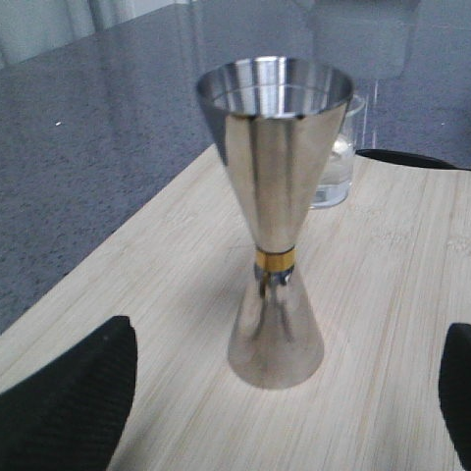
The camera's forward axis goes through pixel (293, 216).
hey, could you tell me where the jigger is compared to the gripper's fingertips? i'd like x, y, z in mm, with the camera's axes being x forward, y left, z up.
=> (6, 6, 58)
